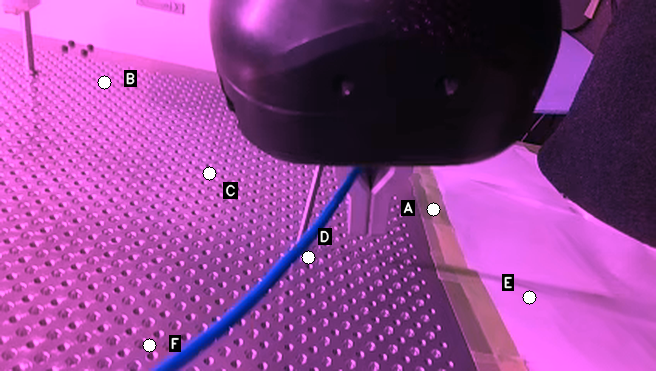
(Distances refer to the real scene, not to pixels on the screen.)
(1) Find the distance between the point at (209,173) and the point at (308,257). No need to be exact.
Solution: 17 centimetres.
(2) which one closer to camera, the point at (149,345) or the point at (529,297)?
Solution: The point at (149,345).
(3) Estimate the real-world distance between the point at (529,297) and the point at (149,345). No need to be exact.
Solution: 39 centimetres.
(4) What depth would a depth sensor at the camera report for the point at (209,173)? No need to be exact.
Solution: 56 centimetres.
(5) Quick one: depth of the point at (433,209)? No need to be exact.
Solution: 62 centimetres.
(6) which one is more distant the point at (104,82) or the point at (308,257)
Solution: The point at (104,82).
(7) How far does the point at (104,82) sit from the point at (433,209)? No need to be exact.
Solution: 51 centimetres.
